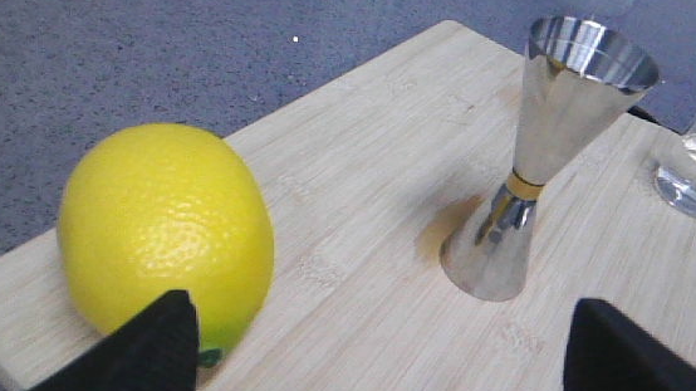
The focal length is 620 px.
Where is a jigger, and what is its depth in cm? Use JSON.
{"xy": [538, 174], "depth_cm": 23.7}
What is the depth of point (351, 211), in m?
0.292
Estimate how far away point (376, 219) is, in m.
0.291
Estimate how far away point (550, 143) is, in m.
0.224
